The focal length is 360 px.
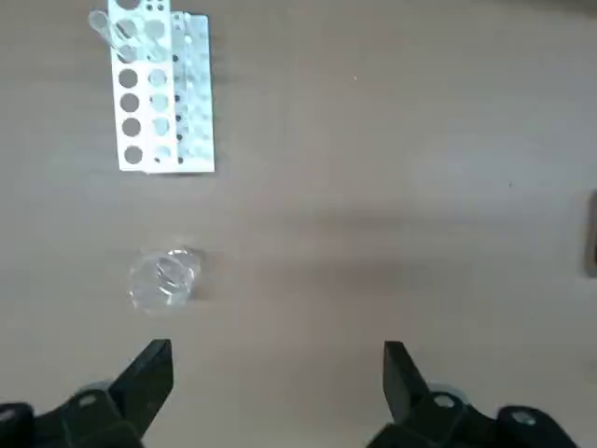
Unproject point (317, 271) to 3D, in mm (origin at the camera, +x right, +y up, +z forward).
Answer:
(28, -66, 570)

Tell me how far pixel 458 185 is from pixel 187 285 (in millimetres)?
451

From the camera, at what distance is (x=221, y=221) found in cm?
55.0

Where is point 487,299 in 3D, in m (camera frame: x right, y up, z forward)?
(0.312, -0.117, 0.600)

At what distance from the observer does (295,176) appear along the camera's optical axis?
0.552 m

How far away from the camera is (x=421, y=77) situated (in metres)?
0.553

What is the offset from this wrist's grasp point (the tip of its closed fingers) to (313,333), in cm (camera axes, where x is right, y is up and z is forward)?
(3.0, -11.7, 42.4)

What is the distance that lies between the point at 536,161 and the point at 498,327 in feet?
0.924

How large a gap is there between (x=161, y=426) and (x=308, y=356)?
260mm

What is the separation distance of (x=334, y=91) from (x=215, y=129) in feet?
0.610

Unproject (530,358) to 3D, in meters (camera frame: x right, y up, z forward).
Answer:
(0.397, -0.224, 0.618)

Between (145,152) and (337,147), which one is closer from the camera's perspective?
(145,152)

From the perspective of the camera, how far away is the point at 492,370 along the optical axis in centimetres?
61.4

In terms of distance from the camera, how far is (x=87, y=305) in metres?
0.546

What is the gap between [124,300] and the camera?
55.0 centimetres

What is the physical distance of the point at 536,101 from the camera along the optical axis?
1.876ft

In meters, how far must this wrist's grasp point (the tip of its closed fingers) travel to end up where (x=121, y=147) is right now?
0.376

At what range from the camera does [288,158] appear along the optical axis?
548 millimetres

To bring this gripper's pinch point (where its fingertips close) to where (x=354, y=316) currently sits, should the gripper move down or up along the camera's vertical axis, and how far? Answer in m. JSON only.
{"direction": "down", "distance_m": 0.091}

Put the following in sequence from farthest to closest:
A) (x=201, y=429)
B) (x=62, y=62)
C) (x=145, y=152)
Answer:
(x=201, y=429) → (x=62, y=62) → (x=145, y=152)

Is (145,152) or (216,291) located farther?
(216,291)

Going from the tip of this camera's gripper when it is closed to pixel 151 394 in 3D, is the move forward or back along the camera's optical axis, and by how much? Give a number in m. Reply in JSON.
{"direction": "back", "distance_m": 0.033}

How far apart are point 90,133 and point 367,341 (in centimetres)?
52.8

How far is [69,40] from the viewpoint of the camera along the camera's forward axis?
1.658ft

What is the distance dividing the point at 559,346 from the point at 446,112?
448mm

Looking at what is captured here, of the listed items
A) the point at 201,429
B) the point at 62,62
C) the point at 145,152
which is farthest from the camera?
the point at 201,429
